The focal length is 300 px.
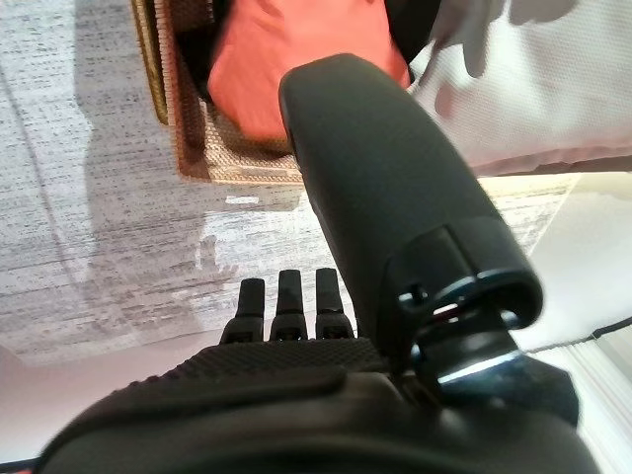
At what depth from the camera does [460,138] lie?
0.463m

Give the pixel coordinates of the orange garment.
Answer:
(297, 58)
